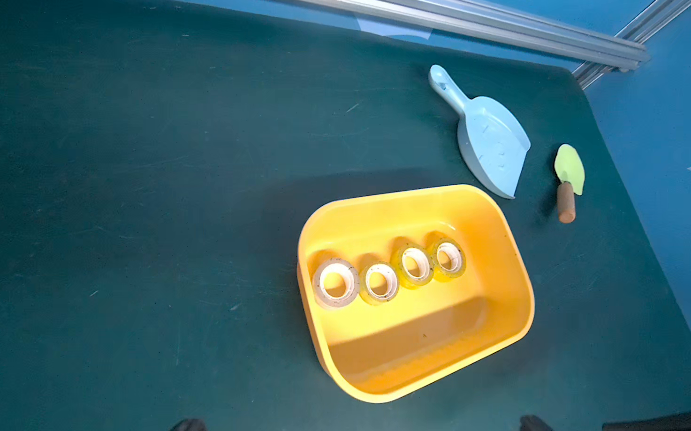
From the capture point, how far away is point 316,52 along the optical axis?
16.53 inches

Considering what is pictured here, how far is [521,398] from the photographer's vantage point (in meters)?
0.346

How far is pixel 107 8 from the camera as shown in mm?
346

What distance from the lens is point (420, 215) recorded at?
36.1 cm

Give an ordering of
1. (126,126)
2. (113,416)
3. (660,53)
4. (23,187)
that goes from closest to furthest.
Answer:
(113,416) < (23,187) < (126,126) < (660,53)

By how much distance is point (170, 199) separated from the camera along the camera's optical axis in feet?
0.977

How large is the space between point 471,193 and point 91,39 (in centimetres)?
40.3

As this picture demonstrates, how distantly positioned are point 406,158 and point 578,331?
12.96 inches

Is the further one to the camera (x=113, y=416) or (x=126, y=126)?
(x=126, y=126)

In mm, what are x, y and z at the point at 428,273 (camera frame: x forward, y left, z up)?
(334, -91, -61)

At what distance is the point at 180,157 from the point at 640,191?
2.568 feet

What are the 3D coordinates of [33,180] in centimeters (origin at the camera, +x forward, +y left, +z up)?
(26.9, 24.9, 2.6)

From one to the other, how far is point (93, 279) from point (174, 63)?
0.215m

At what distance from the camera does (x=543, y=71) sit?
607 millimetres

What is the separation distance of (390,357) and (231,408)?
0.487 feet

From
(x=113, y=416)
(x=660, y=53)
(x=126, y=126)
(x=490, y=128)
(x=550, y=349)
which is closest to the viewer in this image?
(x=113, y=416)

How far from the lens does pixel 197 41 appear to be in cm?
36.6

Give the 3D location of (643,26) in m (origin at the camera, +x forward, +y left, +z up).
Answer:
(0.595, -0.576, 0.339)

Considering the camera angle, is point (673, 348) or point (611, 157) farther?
point (611, 157)

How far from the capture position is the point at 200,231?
296 mm

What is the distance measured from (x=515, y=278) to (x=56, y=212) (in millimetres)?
430

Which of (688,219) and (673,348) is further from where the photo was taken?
(688,219)

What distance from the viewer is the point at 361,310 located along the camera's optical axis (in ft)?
1.037
